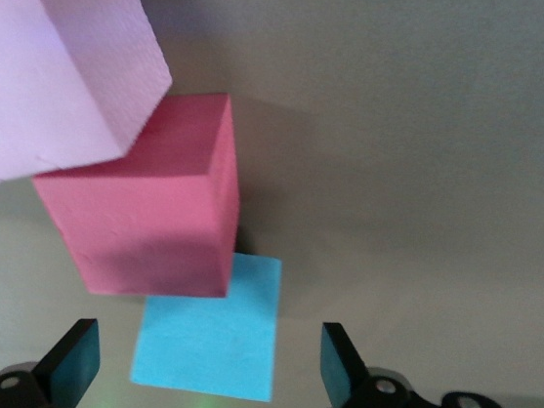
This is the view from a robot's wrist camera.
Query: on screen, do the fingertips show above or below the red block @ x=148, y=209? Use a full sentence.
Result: The fingertips appear below the red block @ x=148, y=209 in the picture.
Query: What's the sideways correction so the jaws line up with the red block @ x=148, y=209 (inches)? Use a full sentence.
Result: In the left-right direction, the red block @ x=148, y=209 is displaced from the claw by 0.7 inches to the left.
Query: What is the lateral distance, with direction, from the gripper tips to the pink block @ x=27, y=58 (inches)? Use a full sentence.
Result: The off-center distance of the pink block @ x=27, y=58 from the gripper centerline is 1.7 inches to the left.
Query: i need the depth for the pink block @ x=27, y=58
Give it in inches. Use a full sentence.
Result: The estimated depth of the pink block @ x=27, y=58 from the camera is 3.8 inches.
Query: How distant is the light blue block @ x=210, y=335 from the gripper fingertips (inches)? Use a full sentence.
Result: From the fingertips, the distance to the light blue block @ x=210, y=335 comes to 0.1 inches.
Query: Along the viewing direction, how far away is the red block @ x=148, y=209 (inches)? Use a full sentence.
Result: Relative to the camera, the red block @ x=148, y=209 sits at a depth of 4.8 inches.
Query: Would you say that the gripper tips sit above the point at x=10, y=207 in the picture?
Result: No.
